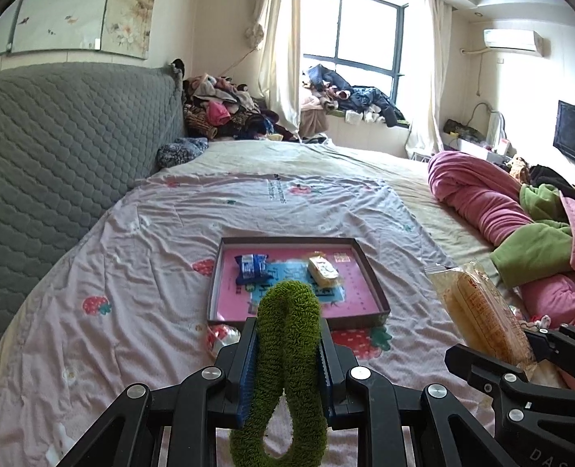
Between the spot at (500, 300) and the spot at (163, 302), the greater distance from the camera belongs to the spot at (163, 302).
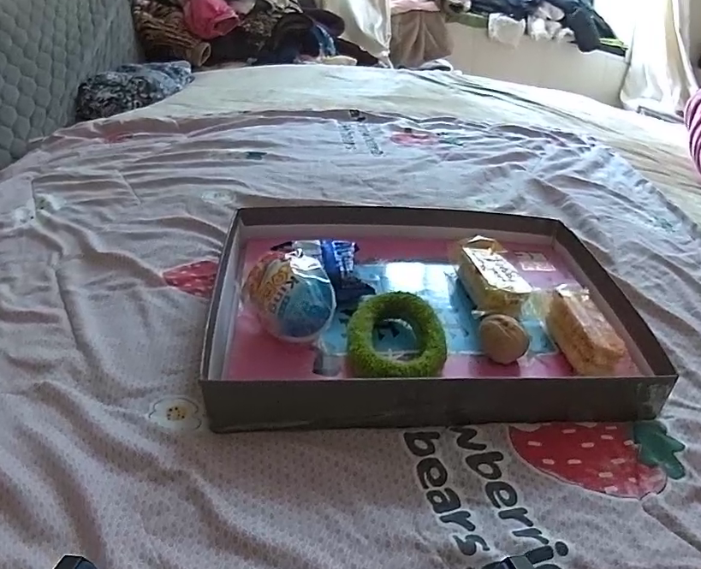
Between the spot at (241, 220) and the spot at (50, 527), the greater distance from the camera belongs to the spot at (241, 220).
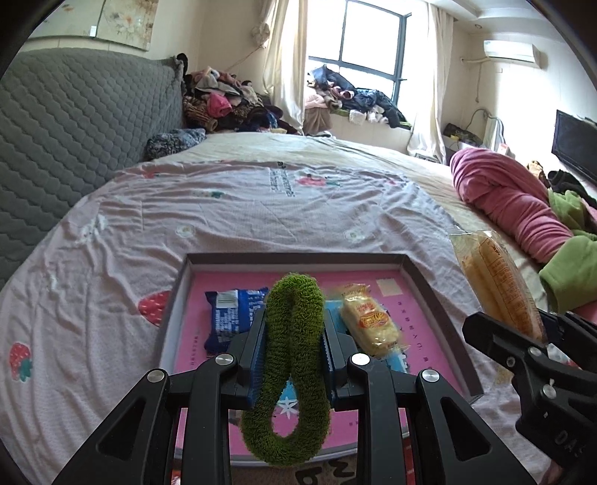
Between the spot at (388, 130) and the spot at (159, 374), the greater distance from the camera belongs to the spot at (388, 130).
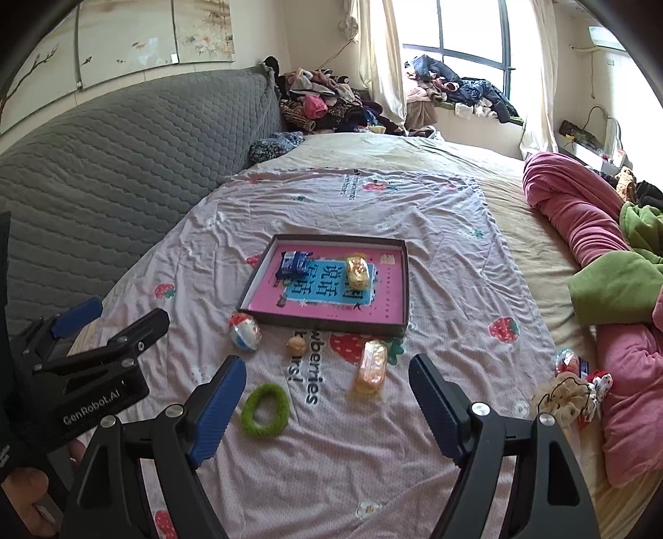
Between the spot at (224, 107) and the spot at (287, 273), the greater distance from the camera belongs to the spot at (224, 107).
